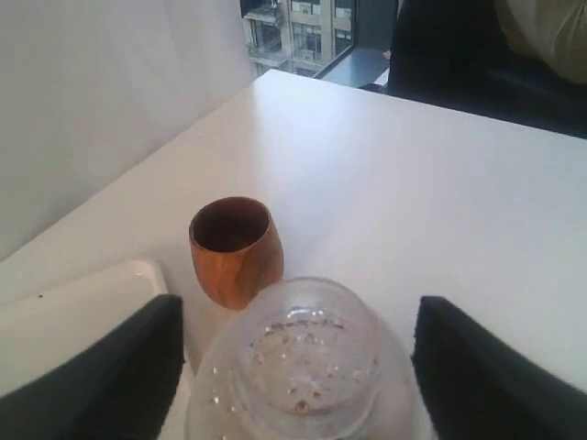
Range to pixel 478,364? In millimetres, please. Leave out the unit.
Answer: 84
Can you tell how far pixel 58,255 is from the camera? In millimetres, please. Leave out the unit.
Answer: 473
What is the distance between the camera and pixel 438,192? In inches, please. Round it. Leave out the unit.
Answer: 19
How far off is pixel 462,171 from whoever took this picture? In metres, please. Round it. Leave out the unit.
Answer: 0.51
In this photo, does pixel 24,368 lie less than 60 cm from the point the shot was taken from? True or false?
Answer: True.
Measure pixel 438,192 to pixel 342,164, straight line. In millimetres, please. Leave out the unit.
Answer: 116
